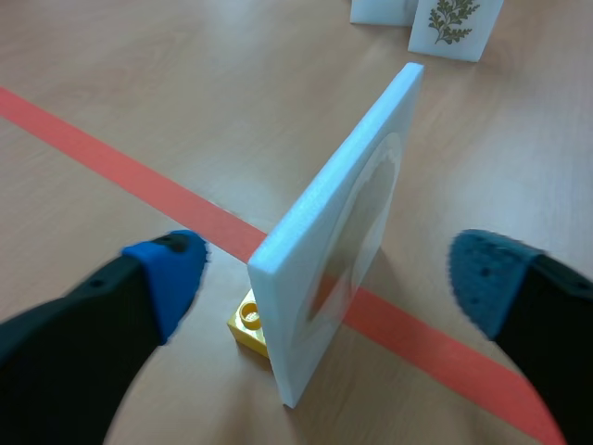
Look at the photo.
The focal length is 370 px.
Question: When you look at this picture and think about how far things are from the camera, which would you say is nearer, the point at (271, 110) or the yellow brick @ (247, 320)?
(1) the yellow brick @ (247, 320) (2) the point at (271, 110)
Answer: 1

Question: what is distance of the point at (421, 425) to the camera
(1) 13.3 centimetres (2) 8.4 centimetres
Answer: 1

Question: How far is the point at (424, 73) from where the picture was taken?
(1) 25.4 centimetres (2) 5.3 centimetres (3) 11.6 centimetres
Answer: 1

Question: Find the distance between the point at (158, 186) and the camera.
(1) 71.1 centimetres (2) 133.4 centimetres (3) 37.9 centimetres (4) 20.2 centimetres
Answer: 4

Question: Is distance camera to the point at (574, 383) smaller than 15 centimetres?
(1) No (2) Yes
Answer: 2

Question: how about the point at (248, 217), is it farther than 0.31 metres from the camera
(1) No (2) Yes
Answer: 1

